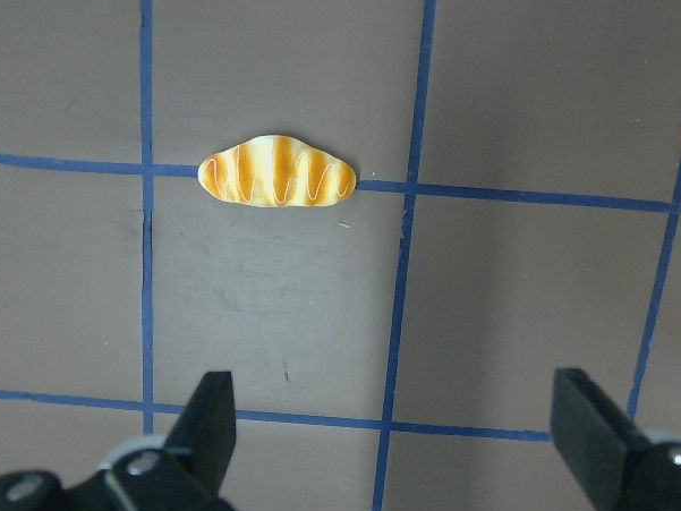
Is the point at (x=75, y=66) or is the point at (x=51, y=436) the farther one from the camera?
point at (x=51, y=436)
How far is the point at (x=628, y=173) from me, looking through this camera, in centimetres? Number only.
47.0
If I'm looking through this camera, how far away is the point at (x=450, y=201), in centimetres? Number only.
48.3
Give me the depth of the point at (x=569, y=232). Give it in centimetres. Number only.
48.5
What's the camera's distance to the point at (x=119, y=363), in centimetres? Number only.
53.5
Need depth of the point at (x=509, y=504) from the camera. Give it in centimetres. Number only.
55.4
